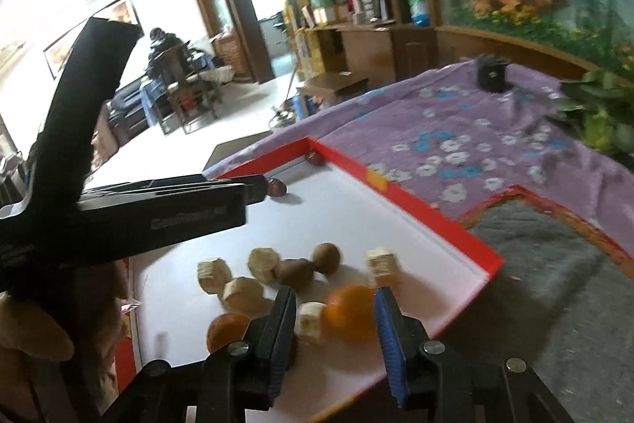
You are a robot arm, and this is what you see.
In this photo, of the brown fruit @ (326, 255) and the larger orange @ (349, 308), the one closer to the camera is the larger orange.
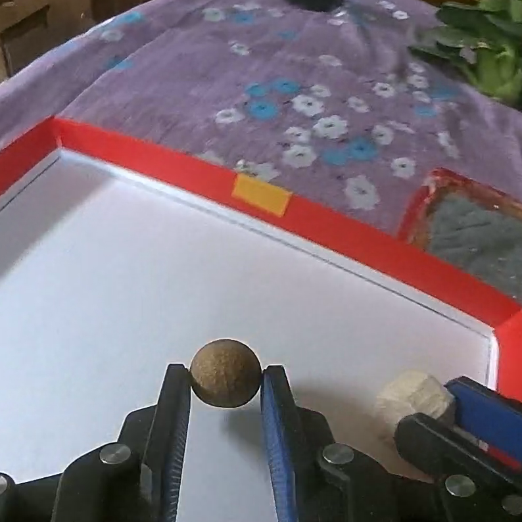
In this photo, of the small brown round fruit @ (226, 368) and the purple flowered cloth @ (325, 106), the one closer to the camera is the small brown round fruit.
